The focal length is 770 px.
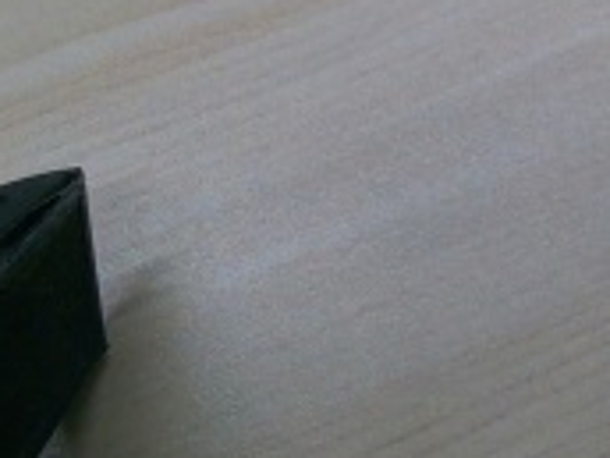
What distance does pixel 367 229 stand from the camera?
10.8 cm

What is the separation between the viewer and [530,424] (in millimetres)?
96

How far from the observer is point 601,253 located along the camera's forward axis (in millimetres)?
102

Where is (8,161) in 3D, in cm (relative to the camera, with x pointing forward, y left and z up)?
(11.8, 4.3, 1.0)

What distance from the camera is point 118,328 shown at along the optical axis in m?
0.11

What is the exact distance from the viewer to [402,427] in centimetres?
9.8

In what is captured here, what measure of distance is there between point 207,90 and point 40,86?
0.03m

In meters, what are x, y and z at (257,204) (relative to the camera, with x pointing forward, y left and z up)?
(0.111, 0.006, 0.004)

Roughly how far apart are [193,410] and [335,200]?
0.03 metres

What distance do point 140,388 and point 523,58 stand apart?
0.07 m

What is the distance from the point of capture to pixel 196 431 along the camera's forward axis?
0.10 metres

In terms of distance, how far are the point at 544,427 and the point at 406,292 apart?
2.5 cm

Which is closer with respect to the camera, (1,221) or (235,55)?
(1,221)

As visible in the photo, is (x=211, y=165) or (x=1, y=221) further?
(x=211, y=165)

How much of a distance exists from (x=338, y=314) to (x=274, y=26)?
4.8 cm

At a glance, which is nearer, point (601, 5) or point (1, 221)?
point (1, 221)

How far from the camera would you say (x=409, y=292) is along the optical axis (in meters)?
0.10

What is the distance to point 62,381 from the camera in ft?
0.28

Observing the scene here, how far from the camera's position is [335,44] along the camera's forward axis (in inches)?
4.69

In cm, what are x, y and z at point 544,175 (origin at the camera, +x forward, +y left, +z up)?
(10.7, -3.4, 0.8)
